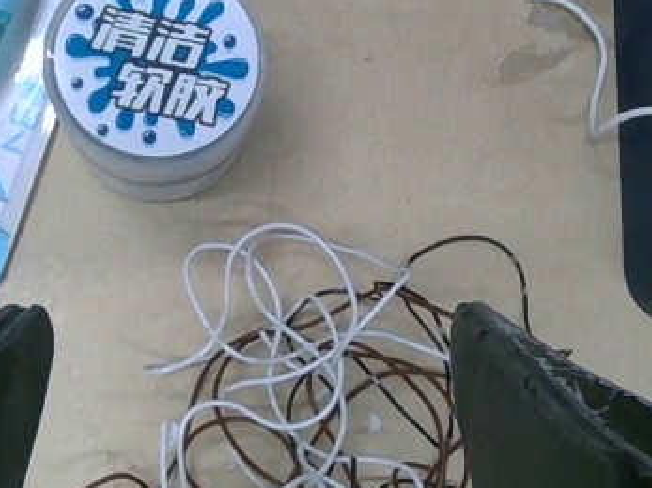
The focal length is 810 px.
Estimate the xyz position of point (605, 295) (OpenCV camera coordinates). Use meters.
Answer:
(0.108, 0.020, 0.321)

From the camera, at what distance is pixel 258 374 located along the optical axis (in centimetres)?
29.5

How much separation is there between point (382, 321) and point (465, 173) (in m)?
0.07

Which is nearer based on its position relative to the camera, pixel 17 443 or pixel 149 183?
pixel 17 443

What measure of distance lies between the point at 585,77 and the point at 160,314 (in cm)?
19.2

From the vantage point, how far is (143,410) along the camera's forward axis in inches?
11.25

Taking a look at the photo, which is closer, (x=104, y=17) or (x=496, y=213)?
(x=104, y=17)

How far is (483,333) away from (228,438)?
0.544ft

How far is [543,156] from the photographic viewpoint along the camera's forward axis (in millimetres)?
321

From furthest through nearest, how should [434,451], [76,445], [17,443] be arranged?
[434,451], [76,445], [17,443]

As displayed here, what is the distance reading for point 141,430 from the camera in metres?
0.28

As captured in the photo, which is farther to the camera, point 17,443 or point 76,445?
point 76,445

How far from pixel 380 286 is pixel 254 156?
0.220 ft

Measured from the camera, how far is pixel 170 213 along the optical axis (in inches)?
11.51

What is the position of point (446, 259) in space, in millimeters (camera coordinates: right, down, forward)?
(45, 6, 310)

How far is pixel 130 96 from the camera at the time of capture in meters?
0.23

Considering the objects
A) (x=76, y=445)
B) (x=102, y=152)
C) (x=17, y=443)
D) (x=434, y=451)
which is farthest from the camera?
(x=434, y=451)

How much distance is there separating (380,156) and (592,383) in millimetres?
210

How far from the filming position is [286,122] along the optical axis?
0.30m

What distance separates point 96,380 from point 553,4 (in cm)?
23.0

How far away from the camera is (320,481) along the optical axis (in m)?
0.29

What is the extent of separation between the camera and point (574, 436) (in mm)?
90

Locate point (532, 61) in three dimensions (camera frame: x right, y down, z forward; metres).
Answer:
(0.083, -0.074, 0.323)
